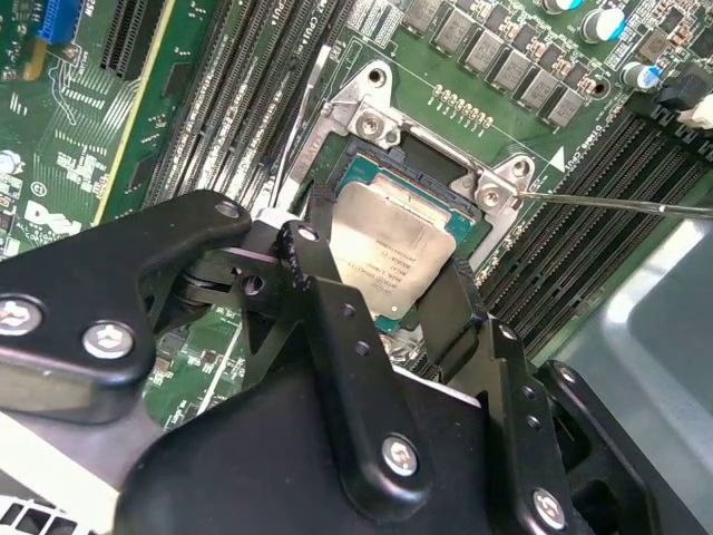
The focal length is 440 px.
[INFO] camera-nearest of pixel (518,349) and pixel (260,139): pixel (518,349)
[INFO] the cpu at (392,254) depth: 15 cm
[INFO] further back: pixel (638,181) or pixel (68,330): pixel (638,181)
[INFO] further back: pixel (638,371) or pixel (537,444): pixel (638,371)
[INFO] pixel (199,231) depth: 9 cm
